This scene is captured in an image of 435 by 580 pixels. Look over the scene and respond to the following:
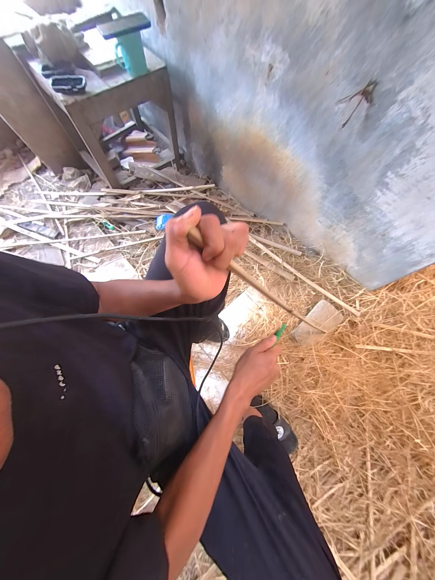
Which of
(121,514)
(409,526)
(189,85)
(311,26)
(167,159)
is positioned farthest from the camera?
(167,159)

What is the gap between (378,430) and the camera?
63.8 centimetres

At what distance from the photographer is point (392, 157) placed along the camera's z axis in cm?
49.4

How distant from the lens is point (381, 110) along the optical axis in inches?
17.94

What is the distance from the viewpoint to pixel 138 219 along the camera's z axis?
0.99 meters

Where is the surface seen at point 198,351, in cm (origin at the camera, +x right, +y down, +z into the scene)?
(-7.8, 25.3, 77.5)

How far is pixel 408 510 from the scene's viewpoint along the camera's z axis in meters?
0.54

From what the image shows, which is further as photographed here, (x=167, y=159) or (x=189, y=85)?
(x=167, y=159)

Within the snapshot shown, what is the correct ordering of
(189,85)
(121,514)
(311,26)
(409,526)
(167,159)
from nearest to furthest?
(121,514)
(311,26)
(409,526)
(189,85)
(167,159)

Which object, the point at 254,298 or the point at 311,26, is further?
the point at 254,298

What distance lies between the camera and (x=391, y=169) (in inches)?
20.13

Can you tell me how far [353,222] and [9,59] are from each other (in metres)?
1.50

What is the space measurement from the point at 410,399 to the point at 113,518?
0.93 metres

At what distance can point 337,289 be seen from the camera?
0.85 m

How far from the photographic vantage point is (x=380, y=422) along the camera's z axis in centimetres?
64.5

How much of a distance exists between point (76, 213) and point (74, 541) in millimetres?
1239

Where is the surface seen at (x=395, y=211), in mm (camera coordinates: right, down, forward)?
(532, -235, 566)

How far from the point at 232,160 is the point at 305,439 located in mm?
1214

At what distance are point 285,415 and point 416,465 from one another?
15.12 inches

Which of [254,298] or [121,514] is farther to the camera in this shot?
[254,298]

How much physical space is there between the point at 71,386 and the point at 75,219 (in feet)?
3.60

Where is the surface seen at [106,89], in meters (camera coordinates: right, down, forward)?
(-0.419, -0.756, 0.712)

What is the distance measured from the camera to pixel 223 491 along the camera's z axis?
0.34m
